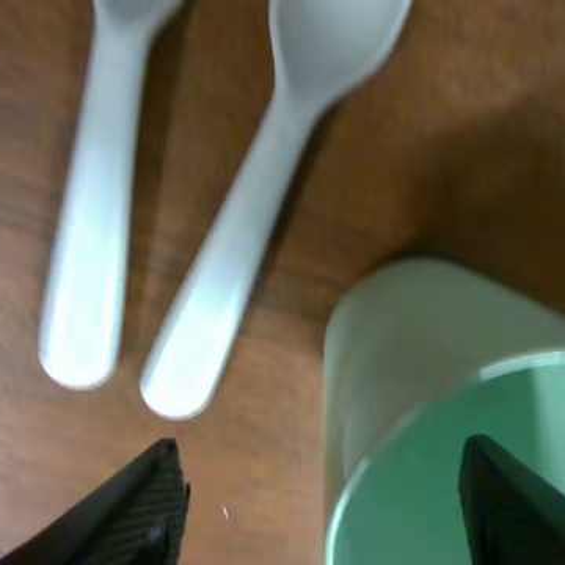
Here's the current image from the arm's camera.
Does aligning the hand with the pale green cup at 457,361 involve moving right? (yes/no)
yes
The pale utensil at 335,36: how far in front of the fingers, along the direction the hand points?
around 0.078 m
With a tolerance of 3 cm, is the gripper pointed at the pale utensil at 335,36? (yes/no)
no
